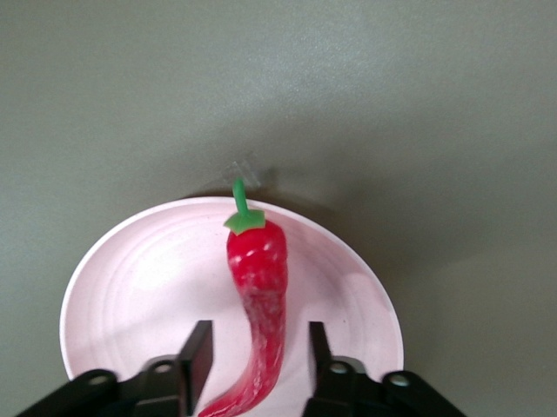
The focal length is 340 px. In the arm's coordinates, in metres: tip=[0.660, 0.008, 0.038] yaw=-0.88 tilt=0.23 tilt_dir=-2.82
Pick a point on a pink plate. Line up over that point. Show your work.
Pink plate: pixel (153, 277)
Going straight down, the gripper lands at: (262, 325)
Offset right in the picture ≈ -0.064 m
Offset up in the picture ≈ 0.017 m
Picture right, in the arm's axes = (cos(yaw), sin(yaw)) = (cos(-0.88), sin(-0.88)) = (0.637, -0.771)
Picture up, in the arm's axes = (-sin(yaw), cos(yaw)) = (0.771, 0.637)
Move = offset right * picture right + offset up * picture up = -0.064 * (0.637, -0.771) + 0.017 * (0.771, 0.637) = (-0.028, 0.060) m
Target = tip + move = (0.660, 0.008) + (-0.028, 0.060) = (0.632, 0.068) m
Length of the move = sqrt((-0.028)^2 + 0.060^2) = 0.066 m
Lined up before moving (within 0.02 m)? 0.066 >= 0.02, so no
